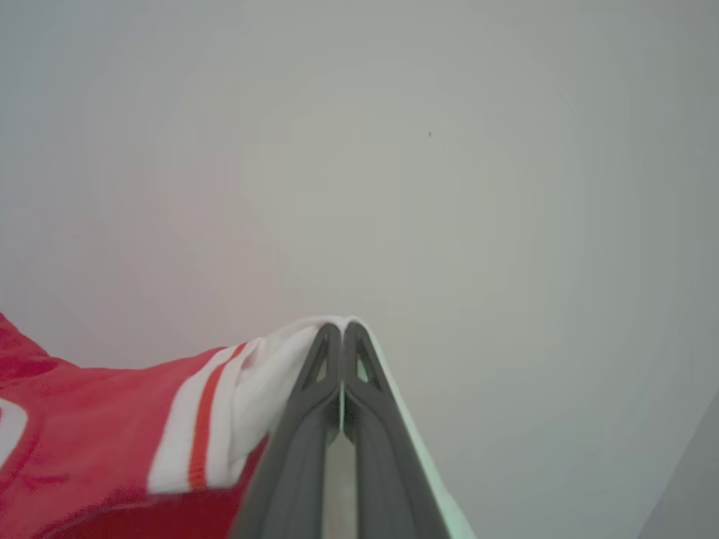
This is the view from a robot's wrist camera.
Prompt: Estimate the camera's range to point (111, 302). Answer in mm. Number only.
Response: 245

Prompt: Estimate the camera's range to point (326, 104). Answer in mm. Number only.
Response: 215

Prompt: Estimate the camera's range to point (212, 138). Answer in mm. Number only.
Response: 221

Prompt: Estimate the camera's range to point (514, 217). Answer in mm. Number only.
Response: 219

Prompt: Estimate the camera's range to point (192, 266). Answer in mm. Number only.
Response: 234

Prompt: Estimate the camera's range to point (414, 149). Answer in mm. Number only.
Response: 217

